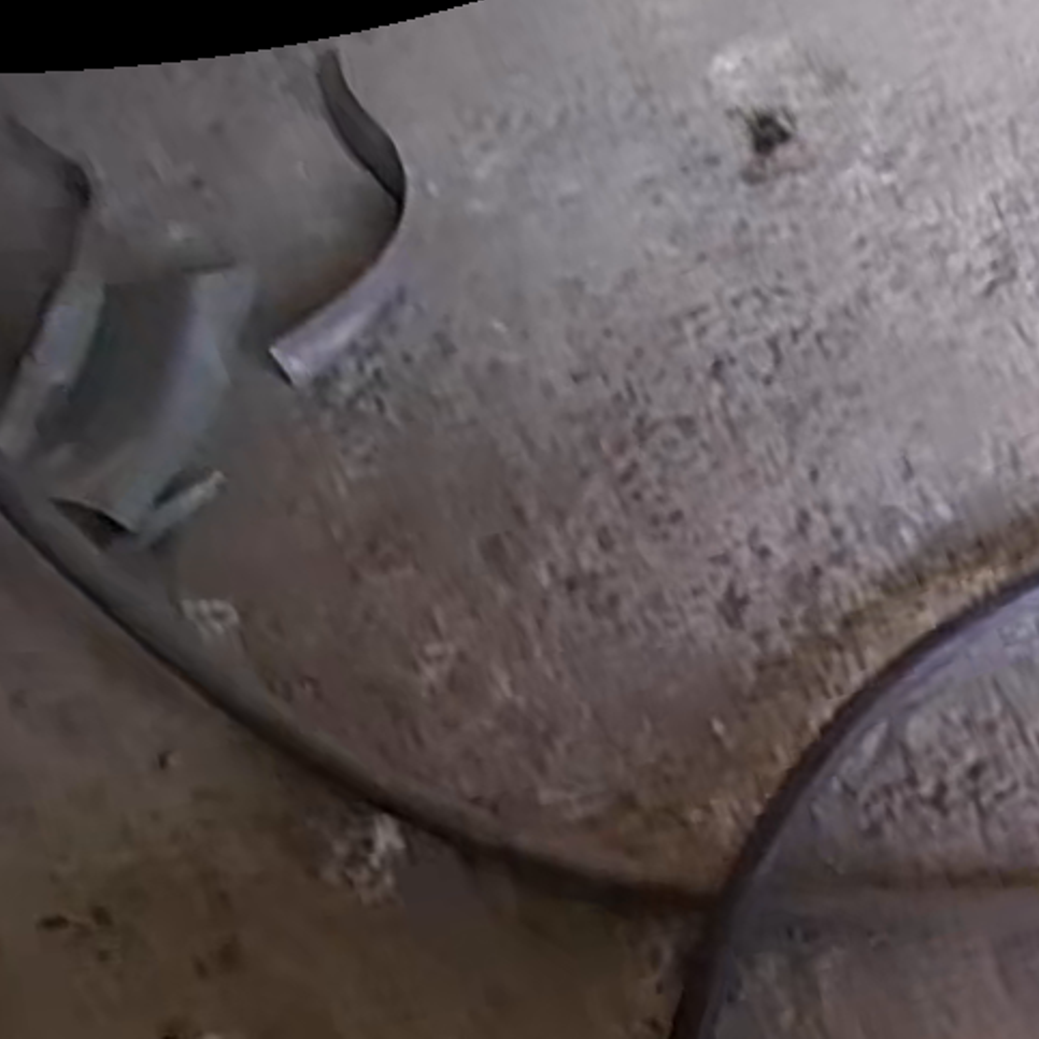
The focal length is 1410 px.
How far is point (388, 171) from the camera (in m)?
0.721
